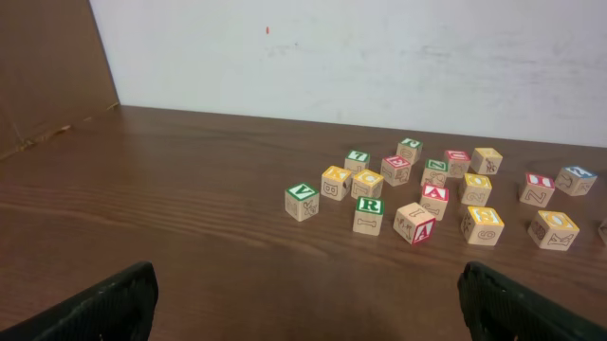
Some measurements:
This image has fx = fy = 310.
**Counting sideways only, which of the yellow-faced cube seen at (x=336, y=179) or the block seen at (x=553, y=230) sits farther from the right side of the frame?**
the yellow-faced cube

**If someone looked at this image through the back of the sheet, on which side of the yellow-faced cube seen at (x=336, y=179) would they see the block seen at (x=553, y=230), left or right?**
left

